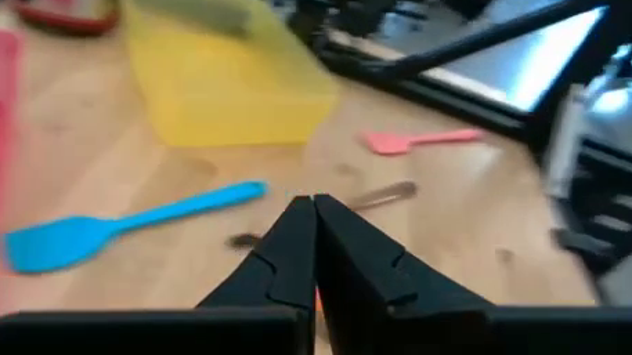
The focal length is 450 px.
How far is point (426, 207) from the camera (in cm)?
45.2
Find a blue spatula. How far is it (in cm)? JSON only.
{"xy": [127, 224], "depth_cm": 32.9}
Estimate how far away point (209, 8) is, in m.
0.602
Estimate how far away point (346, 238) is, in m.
0.080
